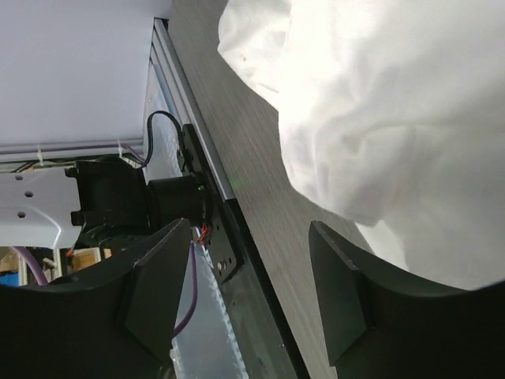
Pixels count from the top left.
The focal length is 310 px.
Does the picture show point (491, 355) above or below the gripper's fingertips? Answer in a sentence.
In the picture, point (491, 355) is below the gripper's fingertips.
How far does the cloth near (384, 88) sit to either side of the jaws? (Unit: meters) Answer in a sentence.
To be in line with the cloth near (384, 88), the fingertips should slide 0.065 meters to the right.
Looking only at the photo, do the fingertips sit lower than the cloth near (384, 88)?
Yes.
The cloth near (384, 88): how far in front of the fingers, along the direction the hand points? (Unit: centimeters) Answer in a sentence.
The gripper's remaining advance to be level with the cloth near (384, 88) is 4.8 centimeters.
